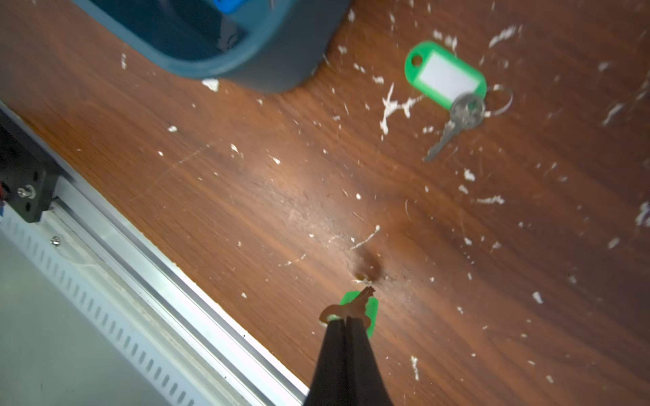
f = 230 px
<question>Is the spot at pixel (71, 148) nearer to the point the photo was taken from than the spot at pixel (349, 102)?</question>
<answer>No.</answer>
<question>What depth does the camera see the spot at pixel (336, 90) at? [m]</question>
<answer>0.154 metres.</answer>
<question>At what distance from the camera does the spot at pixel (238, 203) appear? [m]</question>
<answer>0.184 metres.</answer>
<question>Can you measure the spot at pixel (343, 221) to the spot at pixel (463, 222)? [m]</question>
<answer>0.078 metres.</answer>
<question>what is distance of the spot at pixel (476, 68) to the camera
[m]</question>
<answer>0.133 metres.</answer>
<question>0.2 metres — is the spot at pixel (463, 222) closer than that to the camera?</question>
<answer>Yes.</answer>
